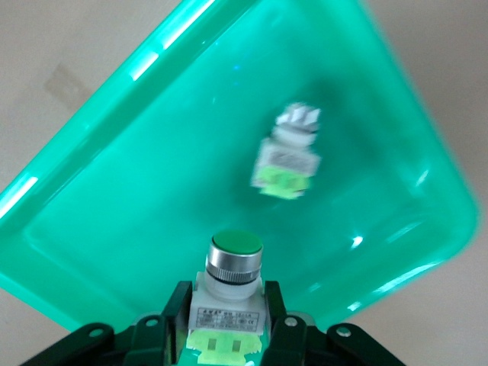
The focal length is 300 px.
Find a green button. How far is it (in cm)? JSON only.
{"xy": [232, 287], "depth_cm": 14.4}
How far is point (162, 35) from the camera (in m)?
0.175
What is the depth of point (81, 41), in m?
0.192
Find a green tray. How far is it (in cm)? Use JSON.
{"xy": [115, 190], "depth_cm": 23.8}
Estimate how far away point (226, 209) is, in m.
0.249
